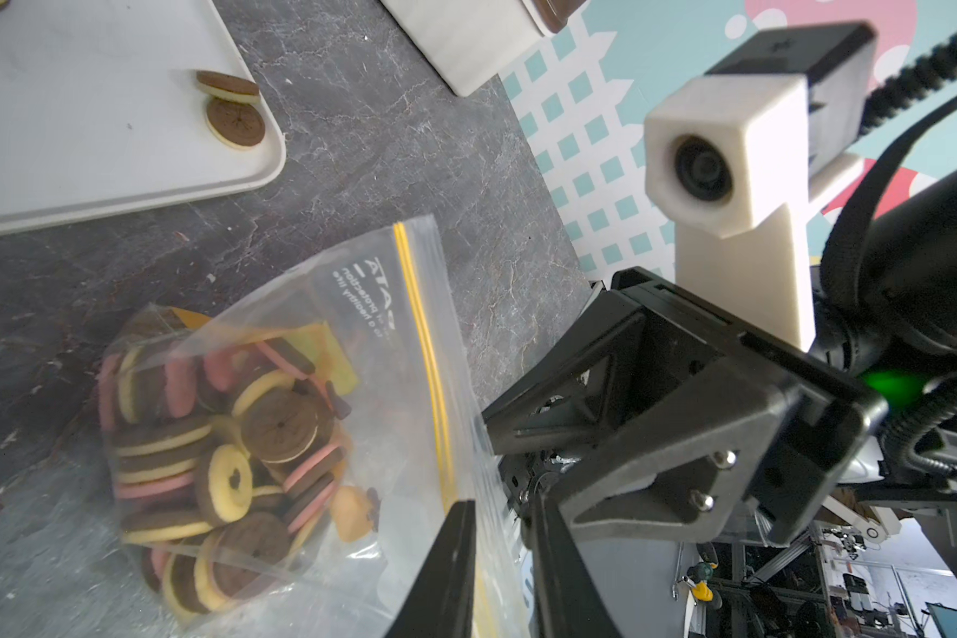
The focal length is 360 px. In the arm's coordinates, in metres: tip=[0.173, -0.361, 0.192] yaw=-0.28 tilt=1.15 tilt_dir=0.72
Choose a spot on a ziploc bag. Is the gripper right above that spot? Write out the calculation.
Ziploc bag: pixel (248, 578)
Going straight down, the gripper lands at: (251, 501)
Offset right in the picture ~ -0.013 m
Offset up in the picture ~ -0.026 m
Picture right, in the arm's axes = (cos(yaw), sin(yaw)) = (cos(-0.28), sin(-0.28)) = (0.961, -0.276)
Picture up, in the arm's axes = (-sin(yaw), cos(yaw)) = (0.276, 0.961)
Move = offset right * picture right + offset up * picture up = -0.013 * (0.961, -0.276) + (-0.026) * (0.276, 0.961) = (-0.020, -0.021) m
Target = tip + move = (0.173, -0.361) + (-0.020, -0.021) = (0.153, -0.382) m
Length of the move = sqrt((-0.020)**2 + (-0.021)**2) = 0.029 m
Lined up (within 0.02 m)? 0.029 >= 0.02, so no
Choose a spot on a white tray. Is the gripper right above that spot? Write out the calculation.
White tray: pixel (97, 140)
Going straight down, the gripper lands at: (251, 501)
Offset right in the picture ~ -0.109 m
Offset up in the picture ~ 0.158 m
Picture right, in the arm's axes = (cos(yaw), sin(yaw)) = (cos(-0.28), sin(-0.28)) = (0.961, -0.276)
Picture up, in the arm's axes = (-sin(yaw), cos(yaw)) = (0.276, 0.961)
Move = offset right * picture right + offset up * picture up = -0.109 * (0.961, -0.276) + 0.158 * (0.276, 0.961) = (-0.061, 0.182) m
Target = tip + move = (0.173, -0.361) + (-0.061, 0.182) = (0.112, -0.179) m
Length of the move = sqrt((-0.061)**2 + 0.182**2) = 0.192 m
Lined up (within 0.02 m)? 0.192 >= 0.02, so no
